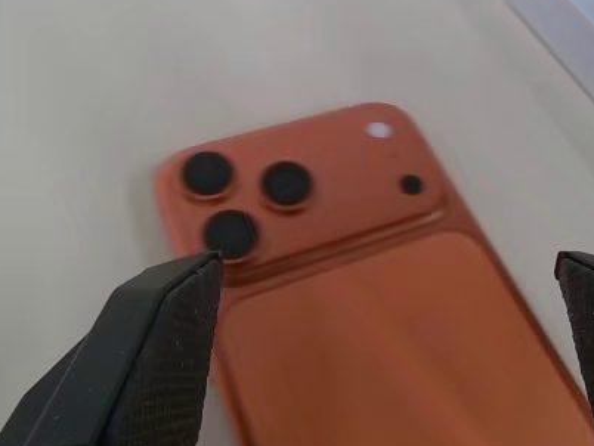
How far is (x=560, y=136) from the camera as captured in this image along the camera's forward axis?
0.19m

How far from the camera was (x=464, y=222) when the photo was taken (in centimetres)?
15.7

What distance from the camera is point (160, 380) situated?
0.07 m

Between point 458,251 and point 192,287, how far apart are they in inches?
3.37

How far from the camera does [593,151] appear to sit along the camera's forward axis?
0.603ft

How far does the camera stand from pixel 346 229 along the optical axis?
0.15m

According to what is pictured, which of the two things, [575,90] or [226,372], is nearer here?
[226,372]

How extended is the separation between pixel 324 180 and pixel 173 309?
0.09 m

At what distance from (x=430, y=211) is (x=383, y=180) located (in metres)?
0.02

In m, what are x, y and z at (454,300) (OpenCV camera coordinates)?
(0.040, 0.020, 0.144)

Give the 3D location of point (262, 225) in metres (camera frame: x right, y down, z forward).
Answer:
(-0.009, 0.001, 0.151)

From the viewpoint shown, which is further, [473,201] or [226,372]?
[473,201]

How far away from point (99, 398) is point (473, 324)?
0.10 metres

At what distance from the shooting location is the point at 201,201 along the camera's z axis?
153mm

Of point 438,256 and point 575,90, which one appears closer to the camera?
point 438,256

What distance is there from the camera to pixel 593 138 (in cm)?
18.7

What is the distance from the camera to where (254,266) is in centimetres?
14.4

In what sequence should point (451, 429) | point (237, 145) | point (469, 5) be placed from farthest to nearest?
1. point (469, 5)
2. point (237, 145)
3. point (451, 429)

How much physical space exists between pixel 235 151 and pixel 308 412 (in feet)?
0.24

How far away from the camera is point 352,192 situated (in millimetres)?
158

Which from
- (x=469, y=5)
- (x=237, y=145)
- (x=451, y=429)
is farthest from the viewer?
(x=469, y=5)

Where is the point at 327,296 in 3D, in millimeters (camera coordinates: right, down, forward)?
(8, 18, 143)

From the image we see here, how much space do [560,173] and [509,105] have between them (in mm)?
30
